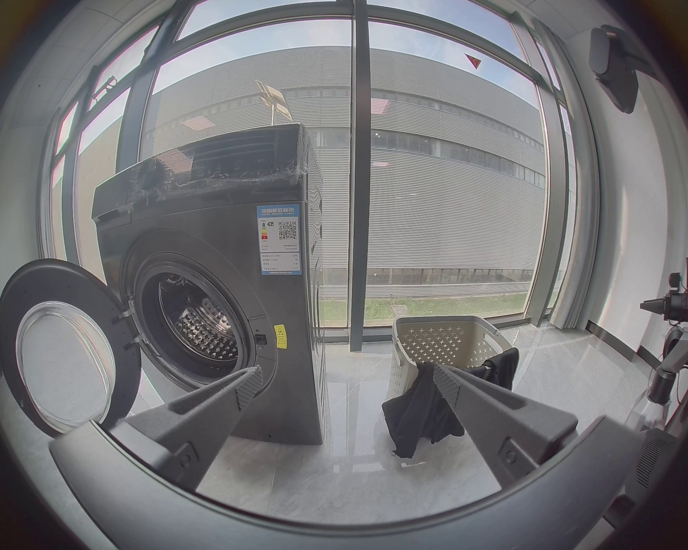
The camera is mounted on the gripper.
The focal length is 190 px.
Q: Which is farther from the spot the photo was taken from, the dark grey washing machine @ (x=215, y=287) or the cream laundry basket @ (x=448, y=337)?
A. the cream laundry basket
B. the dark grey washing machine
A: A
